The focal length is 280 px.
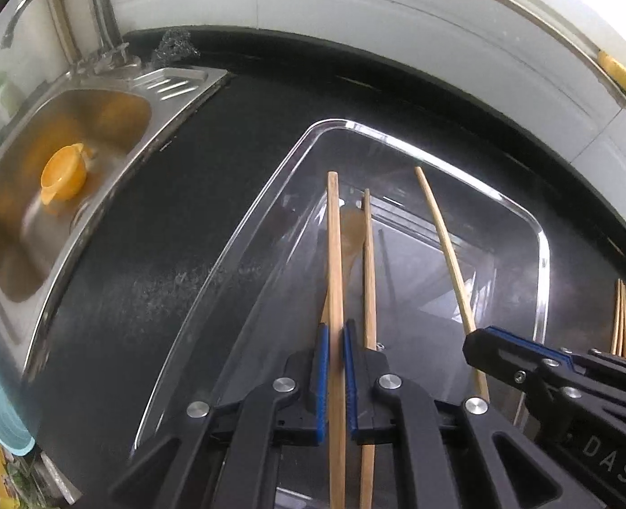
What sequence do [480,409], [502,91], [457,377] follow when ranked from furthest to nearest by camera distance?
[502,91], [457,377], [480,409]

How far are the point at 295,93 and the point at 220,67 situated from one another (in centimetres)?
12.8

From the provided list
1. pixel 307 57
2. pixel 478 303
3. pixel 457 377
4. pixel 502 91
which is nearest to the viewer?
pixel 457 377

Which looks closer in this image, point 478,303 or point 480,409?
point 480,409

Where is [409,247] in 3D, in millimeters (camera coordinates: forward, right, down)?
(203, 73, -5)

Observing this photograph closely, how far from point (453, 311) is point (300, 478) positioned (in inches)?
6.34

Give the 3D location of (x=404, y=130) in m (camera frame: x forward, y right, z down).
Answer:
(0.259, 0.094, -0.131)

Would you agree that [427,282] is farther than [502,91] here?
No

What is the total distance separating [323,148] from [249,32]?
250 millimetres

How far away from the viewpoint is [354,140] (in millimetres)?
193

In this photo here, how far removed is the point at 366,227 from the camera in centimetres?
19.7

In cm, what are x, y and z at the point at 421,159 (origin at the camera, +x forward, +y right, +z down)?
(18.5, 7.9, -7.1)

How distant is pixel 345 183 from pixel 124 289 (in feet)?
0.64

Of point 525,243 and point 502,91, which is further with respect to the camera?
point 502,91

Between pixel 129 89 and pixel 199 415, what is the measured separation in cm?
41.1

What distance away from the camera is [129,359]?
15.8cm

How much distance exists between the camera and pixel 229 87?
0.27 metres

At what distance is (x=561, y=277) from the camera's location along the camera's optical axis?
0.678 ft

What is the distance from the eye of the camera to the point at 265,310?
7.01 inches

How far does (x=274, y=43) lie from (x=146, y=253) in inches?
11.56

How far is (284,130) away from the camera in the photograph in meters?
0.25

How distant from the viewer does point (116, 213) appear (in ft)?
0.66

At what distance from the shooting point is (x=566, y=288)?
20.1 cm
